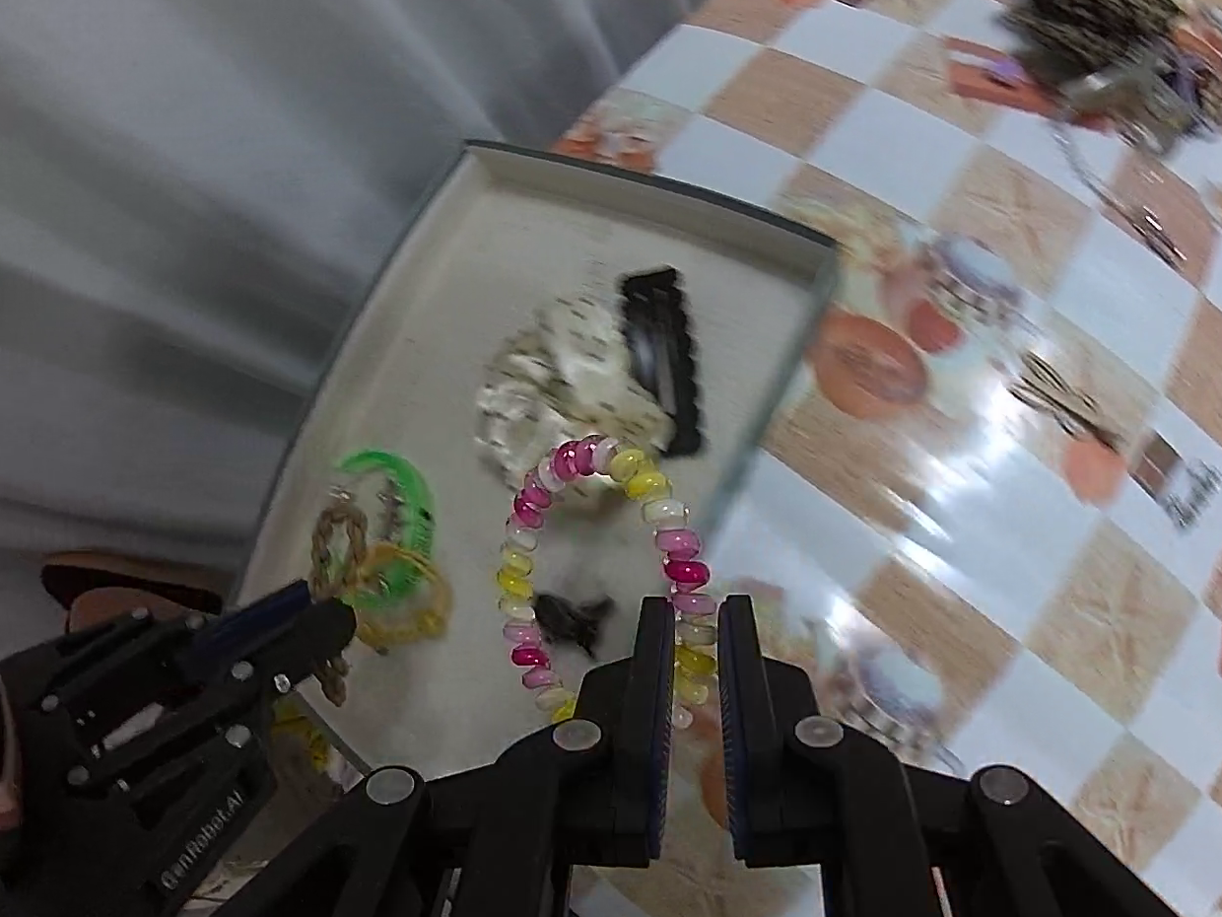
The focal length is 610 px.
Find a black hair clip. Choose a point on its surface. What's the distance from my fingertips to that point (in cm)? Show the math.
Where the fingertips would meet: at (695, 632), depth ≈ 12.9 cm
Black hair clip: at (663, 355), depth ≈ 24.9 cm
Ahead = object depth − fingertip depth = 24.9 − 12.9 = 12.0 cm
Right of the fingertips ≈ -1.2 cm
Down from the fingertips ≈ -8.2 cm
Distance = √(ahead² + right² + down²) = √(12.0² + (-1.2)² + (-8.2)²) = 14.6 cm
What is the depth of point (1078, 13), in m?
0.199
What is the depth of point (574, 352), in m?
0.203
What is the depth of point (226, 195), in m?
0.312
